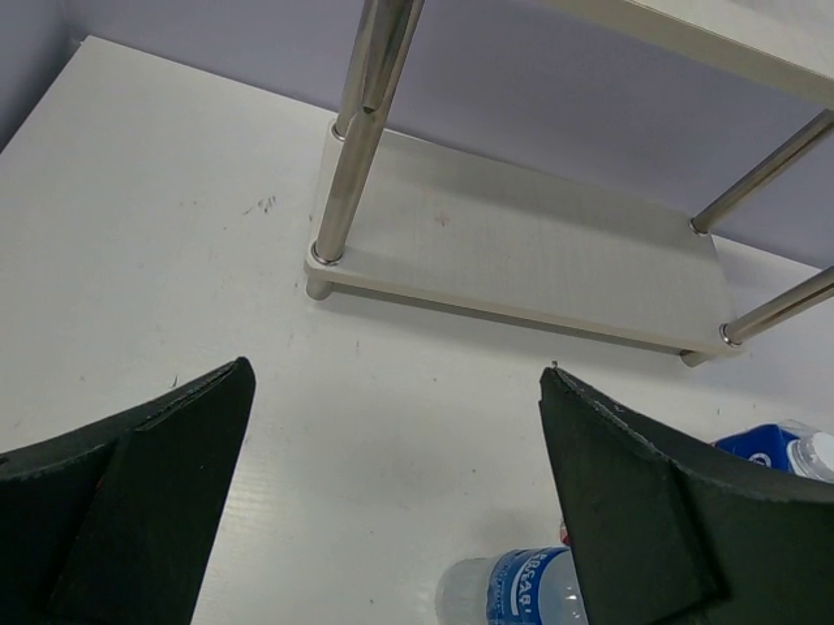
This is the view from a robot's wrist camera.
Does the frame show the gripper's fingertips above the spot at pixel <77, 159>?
no
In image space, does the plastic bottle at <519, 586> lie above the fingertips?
no
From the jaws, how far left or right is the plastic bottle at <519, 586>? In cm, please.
right 6.9
